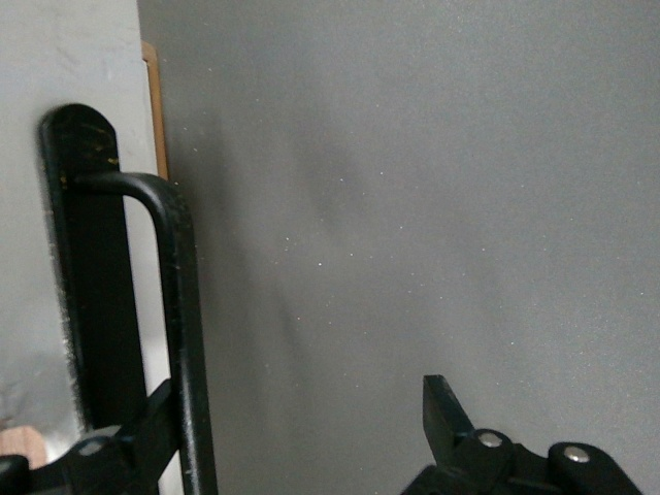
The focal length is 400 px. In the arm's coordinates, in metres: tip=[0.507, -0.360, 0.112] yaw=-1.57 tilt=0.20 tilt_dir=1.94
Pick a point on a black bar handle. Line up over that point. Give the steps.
Black bar handle: pixel (184, 309)
Where the gripper would land: (351, 312)
Offset right in the picture ≈ -0.029 m
Offset up in the picture ≈ 0.050 m
Picture right, in the arm's axes = (cos(yaw), sin(yaw)) = (cos(-1.57), sin(-1.57)) = (0.001, -1.000)
Picture up, in the arm's axes = (-sin(yaw), cos(yaw)) = (1.000, 0.001)
Move = offset right * picture right + offset up * picture up = -0.029 * (0.001, -1.000) + 0.050 * (1.000, 0.001) = (0.050, 0.029) m
Target = tip + move = (0.507, -0.360) + (0.050, 0.029) = (0.557, -0.331) m
Length of the move = sqrt(0.050^2 + 0.029^2) = 0.058 m
Already lined up (within 0.02 m)? 0.058 >= 0.02, so no
